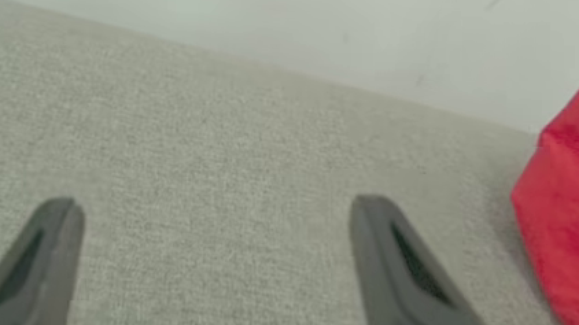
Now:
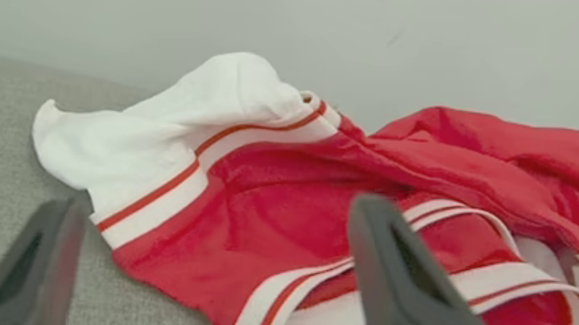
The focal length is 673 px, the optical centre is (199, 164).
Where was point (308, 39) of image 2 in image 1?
[400, 3]
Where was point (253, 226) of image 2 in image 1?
hidden
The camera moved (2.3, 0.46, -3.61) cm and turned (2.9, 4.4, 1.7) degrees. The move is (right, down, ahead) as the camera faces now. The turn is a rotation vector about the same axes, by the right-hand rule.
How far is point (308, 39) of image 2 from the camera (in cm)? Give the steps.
In image 1: (400, 3)
Lens distortion: small
With the camera's turn undone = (400, 3) rotated by (-2.9, -4.4, -1.7) degrees = (339, 36)
Parallax in x = 339 - 308 = 31 px
Pixels from centre = 339 - 199 = 140 px
Depth = (focal length · move right - pixels from centre · move ahead) / parallax = (673 · 2.3 - 140 · (-3.61)) / 31 = (1547.9 - (-505.4)) / 31 = 2053.3 / 31 = 66.2 cm
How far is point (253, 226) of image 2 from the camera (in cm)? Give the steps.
In image 1: hidden, so can't triangulate
Estimated depth ≈ 27.8 cm
